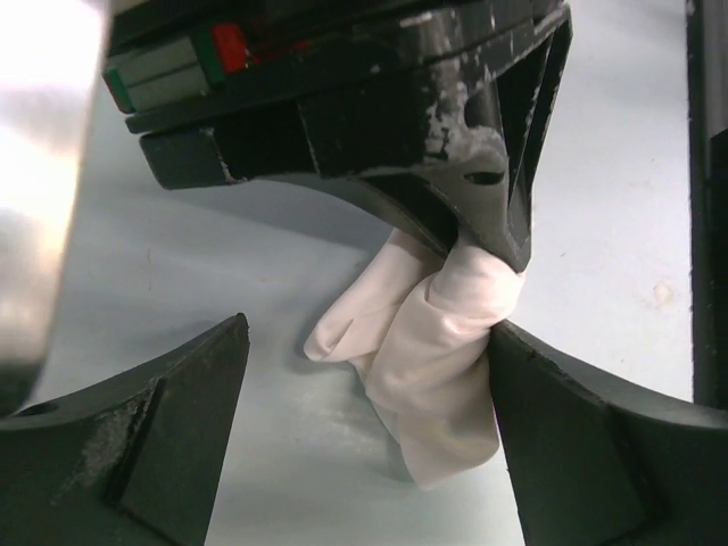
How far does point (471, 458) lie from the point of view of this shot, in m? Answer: 0.139 m.
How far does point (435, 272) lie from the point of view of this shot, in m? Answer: 0.161 m.
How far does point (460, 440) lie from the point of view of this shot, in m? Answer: 0.139 m.
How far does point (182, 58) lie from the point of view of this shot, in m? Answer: 0.062 m.
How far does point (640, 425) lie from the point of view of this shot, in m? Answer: 0.064 m.
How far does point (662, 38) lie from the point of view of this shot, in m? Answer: 0.243 m.
